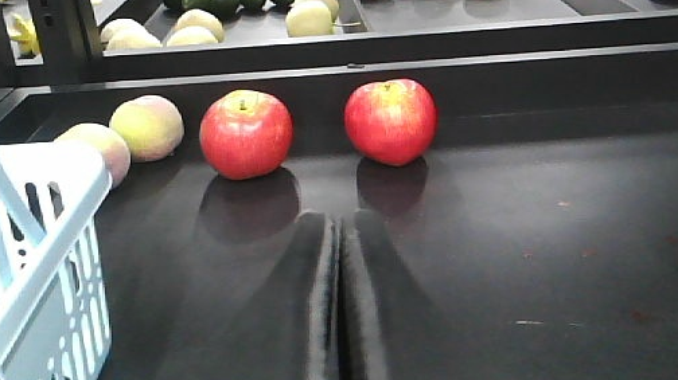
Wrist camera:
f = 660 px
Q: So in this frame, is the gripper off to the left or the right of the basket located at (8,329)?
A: Right.
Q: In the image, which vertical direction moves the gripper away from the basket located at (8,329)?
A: Up.
